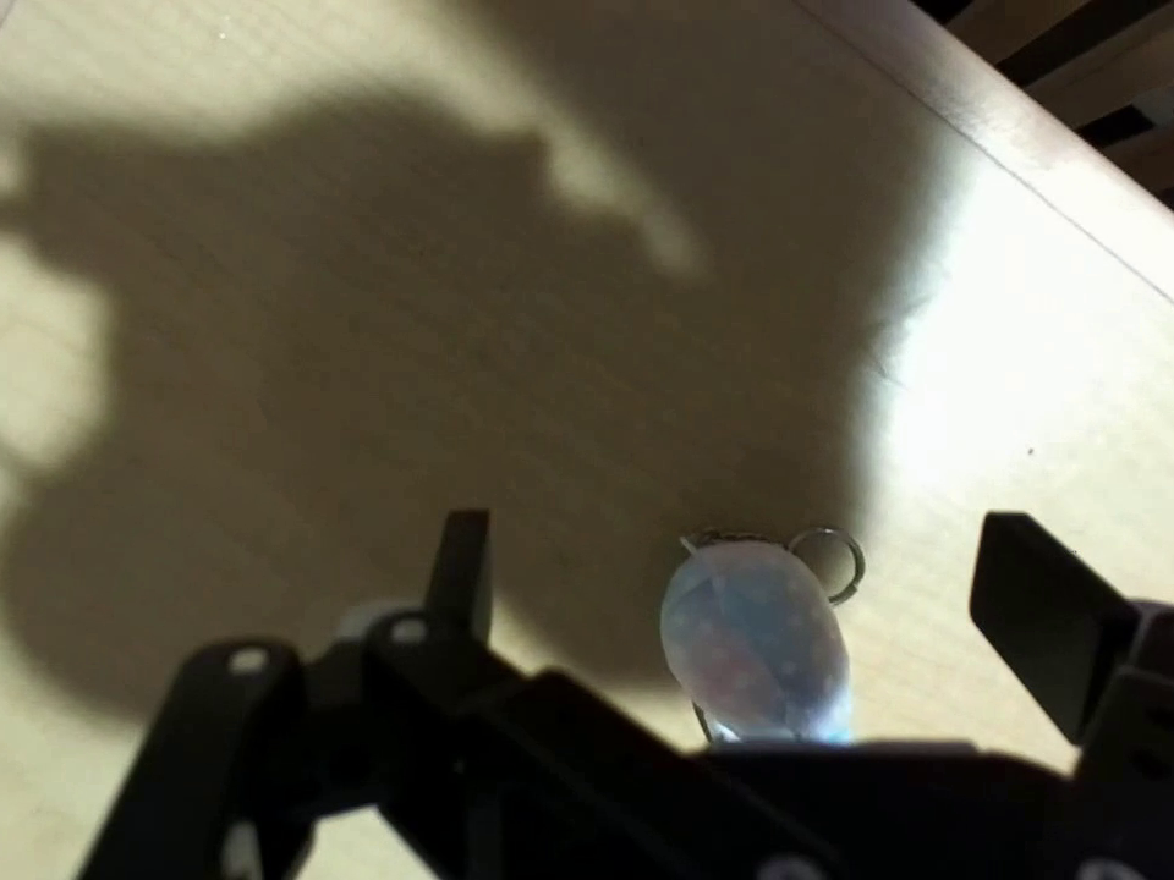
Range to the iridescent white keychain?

266 millimeters

